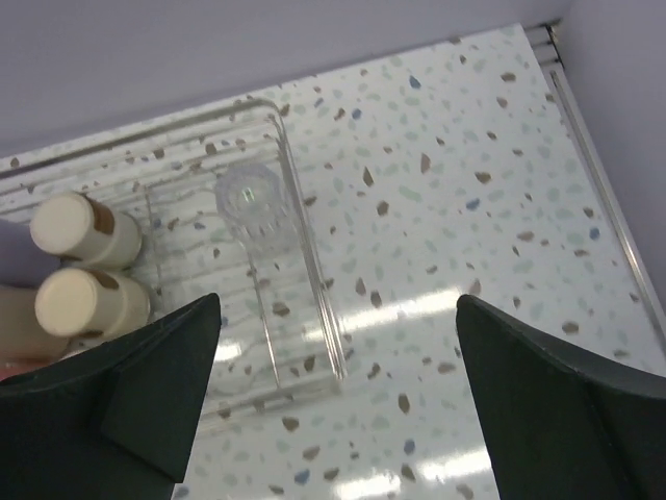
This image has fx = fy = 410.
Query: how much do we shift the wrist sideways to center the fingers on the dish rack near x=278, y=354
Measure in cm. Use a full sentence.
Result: Measured left/right from the fingertips, the dish rack near x=278, y=354 sits 7.2 cm left.
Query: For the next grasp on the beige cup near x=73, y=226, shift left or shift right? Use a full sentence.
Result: From the hand's current position, the beige cup near x=73, y=226 is to the left.
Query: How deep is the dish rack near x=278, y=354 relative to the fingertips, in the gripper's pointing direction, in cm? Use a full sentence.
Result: In the pointing direction, the distance still to close between the jaws and the dish rack near x=278, y=354 is 13.4 cm.
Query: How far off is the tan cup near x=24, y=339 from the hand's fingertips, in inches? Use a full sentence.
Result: The straight-line distance between the gripper tips and the tan cup near x=24, y=339 is 16.4 in.
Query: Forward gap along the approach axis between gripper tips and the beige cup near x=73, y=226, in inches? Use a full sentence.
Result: The approach depth from the fingertips to the beige cup near x=73, y=226 is about 7.7 in.
